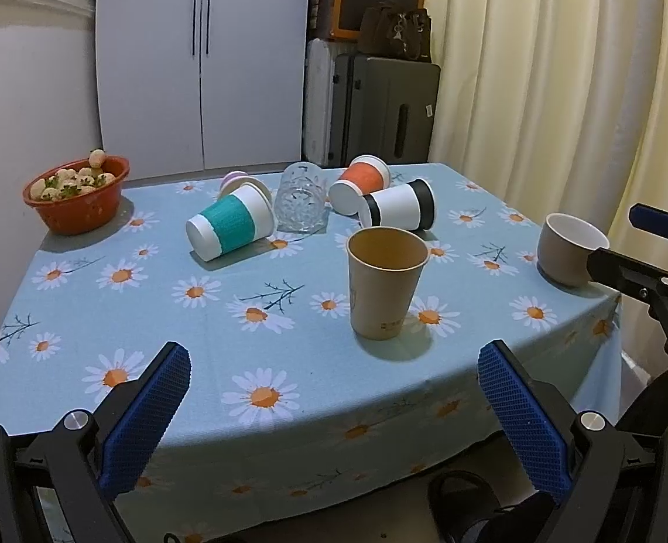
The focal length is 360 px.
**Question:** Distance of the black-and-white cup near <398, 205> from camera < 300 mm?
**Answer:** No

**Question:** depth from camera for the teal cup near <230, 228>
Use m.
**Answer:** 0.401 m

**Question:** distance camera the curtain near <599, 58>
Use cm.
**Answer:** 64.7 cm

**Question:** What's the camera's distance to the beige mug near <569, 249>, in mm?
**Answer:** 378 mm

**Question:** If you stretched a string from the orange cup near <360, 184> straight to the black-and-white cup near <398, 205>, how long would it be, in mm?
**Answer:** 79 mm

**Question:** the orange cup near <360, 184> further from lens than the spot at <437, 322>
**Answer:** Yes

